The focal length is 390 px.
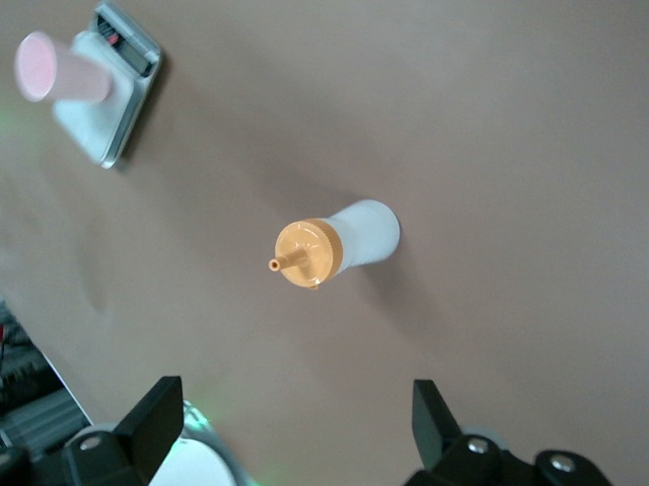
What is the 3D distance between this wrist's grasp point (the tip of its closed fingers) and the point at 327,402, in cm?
37.9

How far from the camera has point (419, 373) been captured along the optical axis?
1.474 ft

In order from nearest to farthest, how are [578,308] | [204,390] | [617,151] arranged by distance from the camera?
[617,151]
[578,308]
[204,390]

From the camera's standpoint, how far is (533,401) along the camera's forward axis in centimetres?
39.8

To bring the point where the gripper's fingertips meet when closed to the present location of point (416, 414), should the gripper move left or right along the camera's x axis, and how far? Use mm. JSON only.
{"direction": "right", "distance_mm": 43}

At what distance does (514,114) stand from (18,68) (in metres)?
0.60

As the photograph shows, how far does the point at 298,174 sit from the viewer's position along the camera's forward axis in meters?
0.48

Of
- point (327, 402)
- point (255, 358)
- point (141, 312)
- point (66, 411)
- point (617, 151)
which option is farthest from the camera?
point (66, 411)

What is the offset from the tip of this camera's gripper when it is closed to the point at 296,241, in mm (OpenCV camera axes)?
(-13, -62, 146)

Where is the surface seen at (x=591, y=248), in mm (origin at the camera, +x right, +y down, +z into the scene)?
(243, 4, 357)

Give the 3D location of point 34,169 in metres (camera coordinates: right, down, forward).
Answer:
(-0.550, -0.142, 0.731)

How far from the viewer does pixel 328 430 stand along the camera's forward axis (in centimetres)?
51.9

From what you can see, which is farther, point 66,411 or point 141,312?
point 66,411

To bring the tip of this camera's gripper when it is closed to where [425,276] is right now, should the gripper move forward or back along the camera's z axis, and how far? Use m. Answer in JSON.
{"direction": "forward", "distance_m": 0.266}

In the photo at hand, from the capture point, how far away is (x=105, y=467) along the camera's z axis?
0.315ft

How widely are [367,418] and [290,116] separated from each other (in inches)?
15.18

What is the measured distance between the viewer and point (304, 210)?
485mm

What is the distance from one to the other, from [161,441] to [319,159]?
378 millimetres

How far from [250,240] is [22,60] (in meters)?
0.37

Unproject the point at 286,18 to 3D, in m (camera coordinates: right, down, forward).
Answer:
(-0.048, -0.267, 0.459)

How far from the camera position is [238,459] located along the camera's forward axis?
0.60 meters

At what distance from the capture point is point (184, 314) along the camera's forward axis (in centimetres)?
60.8

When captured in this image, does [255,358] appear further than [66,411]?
No

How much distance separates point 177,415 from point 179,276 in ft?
1.59

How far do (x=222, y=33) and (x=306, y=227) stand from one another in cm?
34.6

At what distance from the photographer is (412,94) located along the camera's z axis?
16.06 inches
